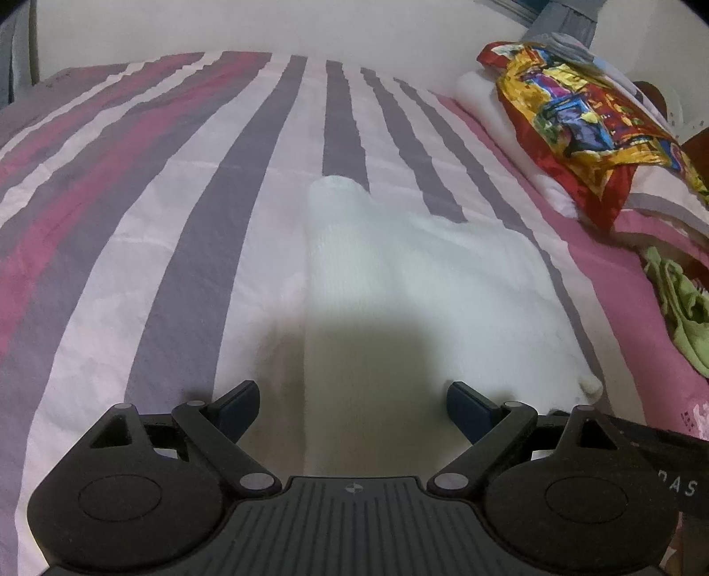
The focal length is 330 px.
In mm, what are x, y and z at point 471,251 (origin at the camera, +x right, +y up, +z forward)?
(84, 41, 230)

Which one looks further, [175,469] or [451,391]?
[451,391]

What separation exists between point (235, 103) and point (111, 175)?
260mm

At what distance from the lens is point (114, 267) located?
17.8 cm

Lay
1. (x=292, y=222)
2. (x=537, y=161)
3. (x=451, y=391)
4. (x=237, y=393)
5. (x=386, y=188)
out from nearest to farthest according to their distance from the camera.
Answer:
1. (x=237, y=393)
2. (x=451, y=391)
3. (x=292, y=222)
4. (x=386, y=188)
5. (x=537, y=161)

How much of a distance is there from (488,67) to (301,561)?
96.2cm

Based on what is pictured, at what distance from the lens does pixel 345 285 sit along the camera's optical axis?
0.169m

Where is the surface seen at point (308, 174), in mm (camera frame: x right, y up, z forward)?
(-46, 128, 304)

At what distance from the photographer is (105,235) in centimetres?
19.2

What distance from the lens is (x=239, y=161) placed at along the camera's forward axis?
0.294 metres

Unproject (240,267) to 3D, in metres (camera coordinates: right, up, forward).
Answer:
(-0.074, 0.025, 0.205)

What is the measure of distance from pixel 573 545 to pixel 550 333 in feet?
0.595

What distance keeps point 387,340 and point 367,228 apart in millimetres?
74

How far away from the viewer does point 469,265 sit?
215 mm

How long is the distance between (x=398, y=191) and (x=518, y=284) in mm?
161

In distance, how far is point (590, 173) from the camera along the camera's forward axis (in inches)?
15.51

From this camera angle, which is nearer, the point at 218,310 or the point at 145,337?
the point at 145,337

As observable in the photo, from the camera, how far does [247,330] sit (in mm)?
176

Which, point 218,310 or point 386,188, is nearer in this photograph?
point 218,310

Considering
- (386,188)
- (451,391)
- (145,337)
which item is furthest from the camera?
(386,188)

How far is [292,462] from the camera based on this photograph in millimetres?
138

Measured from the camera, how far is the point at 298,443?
144 mm

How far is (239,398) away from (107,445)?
2.17 inches
